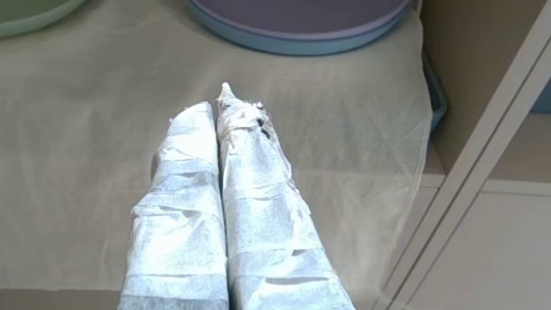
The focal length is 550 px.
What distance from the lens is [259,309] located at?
77 mm

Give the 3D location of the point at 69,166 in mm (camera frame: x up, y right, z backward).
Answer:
(-9, -161, -412)

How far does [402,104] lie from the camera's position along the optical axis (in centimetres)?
44.4

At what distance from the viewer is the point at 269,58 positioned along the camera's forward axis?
421 millimetres

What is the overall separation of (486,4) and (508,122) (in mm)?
87

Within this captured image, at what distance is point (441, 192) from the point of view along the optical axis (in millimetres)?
483

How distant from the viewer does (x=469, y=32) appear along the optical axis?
0.448 metres

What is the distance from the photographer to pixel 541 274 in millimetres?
583

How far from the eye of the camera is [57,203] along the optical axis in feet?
1.419

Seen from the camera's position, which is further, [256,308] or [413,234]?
[413,234]

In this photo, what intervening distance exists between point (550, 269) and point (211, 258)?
565mm

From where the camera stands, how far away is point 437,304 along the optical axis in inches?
23.80

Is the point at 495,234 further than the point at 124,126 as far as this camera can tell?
Yes

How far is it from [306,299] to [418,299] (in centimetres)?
54.8

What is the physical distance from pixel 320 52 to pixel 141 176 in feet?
0.542

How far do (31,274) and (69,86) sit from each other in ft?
0.656

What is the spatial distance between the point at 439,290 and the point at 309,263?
0.537m

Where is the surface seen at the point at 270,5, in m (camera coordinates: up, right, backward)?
(0.124, -0.005, -0.461)

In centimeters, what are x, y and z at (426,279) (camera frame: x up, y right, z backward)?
(-12.0, 14.1, -57.0)

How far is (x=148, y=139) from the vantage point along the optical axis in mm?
409

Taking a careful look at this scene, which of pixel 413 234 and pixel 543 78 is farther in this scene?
pixel 413 234

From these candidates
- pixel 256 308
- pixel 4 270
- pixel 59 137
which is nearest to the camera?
pixel 256 308

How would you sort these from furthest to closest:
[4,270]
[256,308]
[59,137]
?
[4,270] > [59,137] > [256,308]
